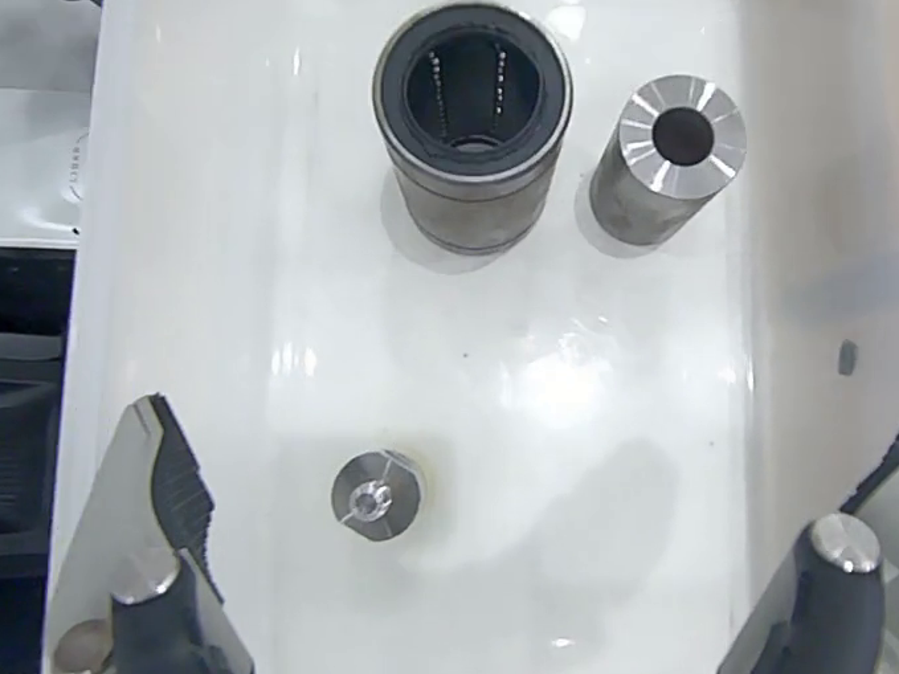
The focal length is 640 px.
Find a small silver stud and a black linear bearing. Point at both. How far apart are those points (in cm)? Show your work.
Small silver stud: pixel (378, 495), depth: about 16.7 cm
Black linear bearing: pixel (473, 126), depth: about 21.6 cm
Difference in the image plane: about 11.7 cm
Depth difference = 21.6 - 16.7 = 4.9 cm
Total distance = sqrt(difference in the image plane^2 + depth difference^2) = sqrt(11.7^2 + 4.9^2) = 12.7 cm
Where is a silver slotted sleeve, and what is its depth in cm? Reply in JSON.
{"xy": [669, 160], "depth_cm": 19.2}
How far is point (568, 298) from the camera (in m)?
0.229
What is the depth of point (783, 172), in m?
0.219
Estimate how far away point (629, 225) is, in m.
0.215
